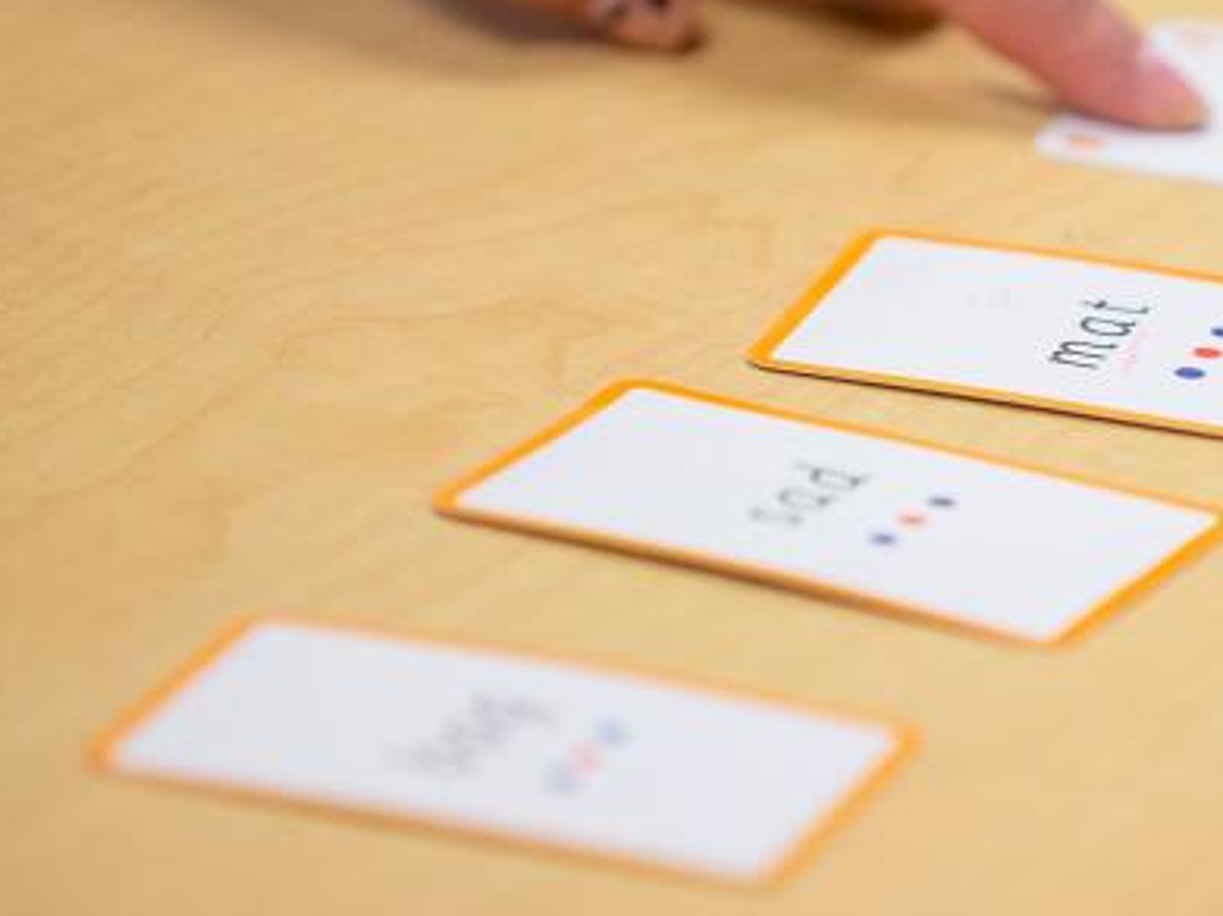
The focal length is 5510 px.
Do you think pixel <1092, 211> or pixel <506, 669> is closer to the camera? pixel <506, 669>
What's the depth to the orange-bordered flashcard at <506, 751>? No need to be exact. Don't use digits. sixty-one centimetres
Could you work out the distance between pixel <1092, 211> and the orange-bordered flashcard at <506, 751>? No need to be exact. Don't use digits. fifteen centimetres
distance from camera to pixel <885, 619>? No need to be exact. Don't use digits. sixty-three centimetres
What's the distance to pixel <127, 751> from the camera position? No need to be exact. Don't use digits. sixty-one centimetres
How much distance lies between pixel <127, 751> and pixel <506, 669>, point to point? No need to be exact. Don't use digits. four centimetres
